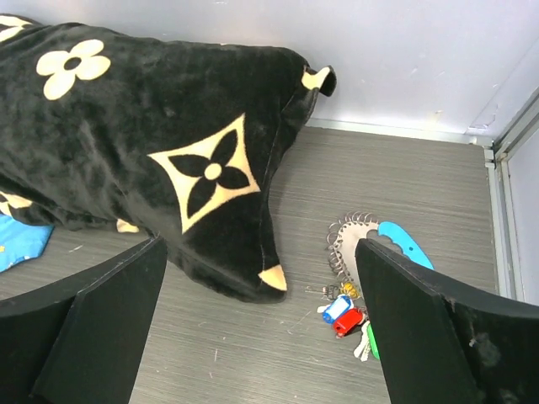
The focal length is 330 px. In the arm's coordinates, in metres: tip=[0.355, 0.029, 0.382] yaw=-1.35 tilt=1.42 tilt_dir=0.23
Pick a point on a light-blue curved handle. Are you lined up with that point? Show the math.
Light-blue curved handle: at (388, 229)
Going straight down, the gripper lands at: (285, 353)
Gap right in the picture ≈ 0.173 m
Gap up in the picture ≈ 0.182 m
Picture right, in the arm's axes = (cos(yaw), sin(yaw)) = (cos(-1.35), sin(-1.35)) = (0.219, -0.976)
Picture up, in the arm's axes = (-sin(yaw), cos(yaw)) = (0.976, 0.219)
Move = gap right * picture right + gap up * picture up = 0.173 * (0.219, -0.976) + 0.182 * (0.976, 0.219) = (0.216, -0.129) m
New position = tip + move = (0.355, 0.029) + (0.216, -0.129) = (0.571, -0.100) m
Length of the move = sqrt(0.216^2 + (-0.129)^2) = 0.252 m
Lined up (within 0.02 m)? 0.252 >= 0.02, so no
